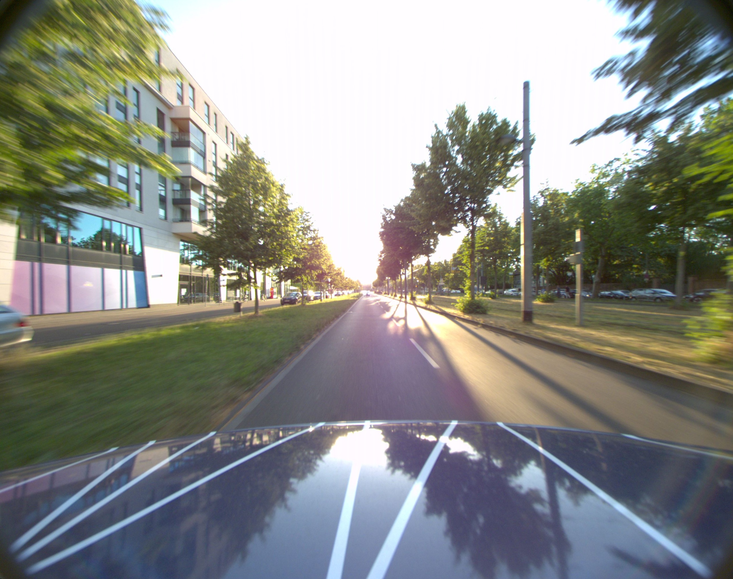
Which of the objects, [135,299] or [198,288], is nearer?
[135,299]

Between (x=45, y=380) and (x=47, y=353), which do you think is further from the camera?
(x=47, y=353)

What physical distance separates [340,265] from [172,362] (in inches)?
1525

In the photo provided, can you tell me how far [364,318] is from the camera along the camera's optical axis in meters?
15.5

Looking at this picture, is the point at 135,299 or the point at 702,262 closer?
the point at 135,299

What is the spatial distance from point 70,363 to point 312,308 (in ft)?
54.5

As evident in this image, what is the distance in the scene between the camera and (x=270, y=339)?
8.15 metres

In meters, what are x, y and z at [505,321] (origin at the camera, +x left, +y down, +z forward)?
(-6.11, 1.28, 11.41)

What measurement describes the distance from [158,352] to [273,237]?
24.4 feet

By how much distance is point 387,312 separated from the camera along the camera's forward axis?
1888cm

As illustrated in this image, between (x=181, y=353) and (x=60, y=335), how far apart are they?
8.20 m

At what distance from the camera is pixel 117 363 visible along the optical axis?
5426 mm

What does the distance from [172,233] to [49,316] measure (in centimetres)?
1211

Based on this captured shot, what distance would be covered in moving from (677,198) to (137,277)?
3785 cm

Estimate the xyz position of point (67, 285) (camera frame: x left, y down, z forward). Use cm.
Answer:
(1933, -47, 1657)

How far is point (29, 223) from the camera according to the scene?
4.73 meters

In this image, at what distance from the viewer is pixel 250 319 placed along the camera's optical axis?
13412 mm

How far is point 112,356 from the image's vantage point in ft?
19.3

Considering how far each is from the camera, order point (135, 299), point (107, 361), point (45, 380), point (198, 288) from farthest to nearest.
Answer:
1. point (198, 288)
2. point (135, 299)
3. point (107, 361)
4. point (45, 380)

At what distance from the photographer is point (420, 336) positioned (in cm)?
892

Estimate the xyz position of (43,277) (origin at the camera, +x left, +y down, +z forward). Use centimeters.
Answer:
(1933, -89, 1535)

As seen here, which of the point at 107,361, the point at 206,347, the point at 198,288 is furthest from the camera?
the point at 198,288

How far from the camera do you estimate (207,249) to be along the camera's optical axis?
1192 centimetres
